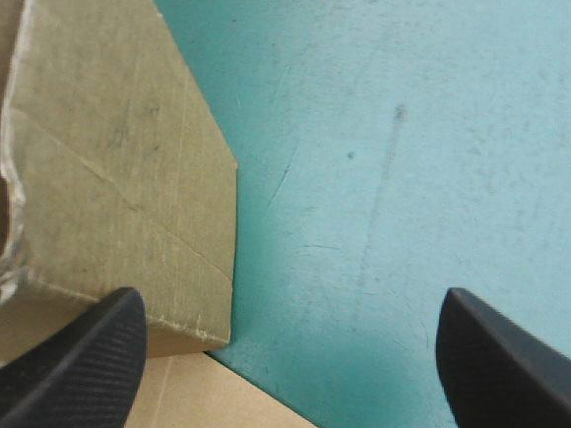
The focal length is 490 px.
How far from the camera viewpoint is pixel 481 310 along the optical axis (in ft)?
0.347

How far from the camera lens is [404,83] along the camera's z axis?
284 millimetres

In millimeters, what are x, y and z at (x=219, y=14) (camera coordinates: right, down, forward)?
(-43, -128, 309)

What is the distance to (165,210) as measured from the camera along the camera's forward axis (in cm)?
16.2

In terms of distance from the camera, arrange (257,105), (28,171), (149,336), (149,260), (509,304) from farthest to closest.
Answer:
(257,105) > (509,304) > (149,336) > (149,260) > (28,171)

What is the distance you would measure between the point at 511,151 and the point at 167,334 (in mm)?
204

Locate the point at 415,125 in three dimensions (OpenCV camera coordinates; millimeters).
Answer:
(74, -51, 276)

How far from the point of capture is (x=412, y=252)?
0.258 m

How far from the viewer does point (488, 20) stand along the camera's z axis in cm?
28.8

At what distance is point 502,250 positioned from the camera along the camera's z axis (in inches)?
9.98

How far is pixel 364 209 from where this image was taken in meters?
0.266

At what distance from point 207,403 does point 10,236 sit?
18.4 centimetres

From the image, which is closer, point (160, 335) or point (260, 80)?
point (160, 335)

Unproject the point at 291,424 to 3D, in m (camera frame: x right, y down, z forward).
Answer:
(0.003, 0.102, 0.242)

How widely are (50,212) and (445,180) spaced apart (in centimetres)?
21.6

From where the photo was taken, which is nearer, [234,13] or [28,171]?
[28,171]

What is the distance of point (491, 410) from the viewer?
0.096 metres

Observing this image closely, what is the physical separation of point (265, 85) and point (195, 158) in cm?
11.6

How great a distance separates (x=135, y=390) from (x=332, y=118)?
202 mm

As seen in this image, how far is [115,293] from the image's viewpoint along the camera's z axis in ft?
0.372

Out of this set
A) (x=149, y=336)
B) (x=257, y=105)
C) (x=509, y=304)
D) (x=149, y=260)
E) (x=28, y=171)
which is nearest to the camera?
(x=28, y=171)

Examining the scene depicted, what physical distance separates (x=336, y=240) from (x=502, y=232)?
0.086 metres

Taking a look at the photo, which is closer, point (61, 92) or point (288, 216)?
point (61, 92)
